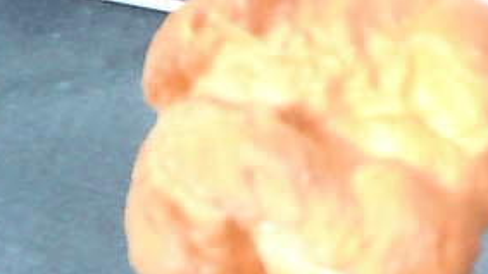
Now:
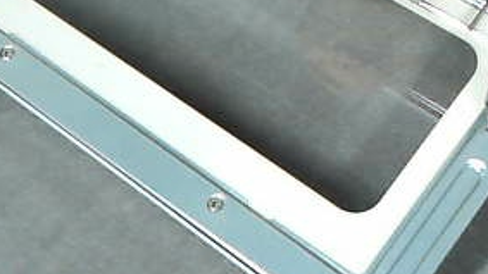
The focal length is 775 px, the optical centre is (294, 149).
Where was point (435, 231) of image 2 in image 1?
hidden
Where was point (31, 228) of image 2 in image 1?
out of view
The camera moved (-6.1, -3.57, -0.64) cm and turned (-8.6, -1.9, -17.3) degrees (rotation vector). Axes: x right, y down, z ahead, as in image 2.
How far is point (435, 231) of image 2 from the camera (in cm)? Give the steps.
In image 1: hidden, so can't triangulate
Depth by eye ≈ 30.3 cm
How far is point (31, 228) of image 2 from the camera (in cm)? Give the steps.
In image 1: out of view, so can't triangulate
Depth by eye ≈ 36.0 cm
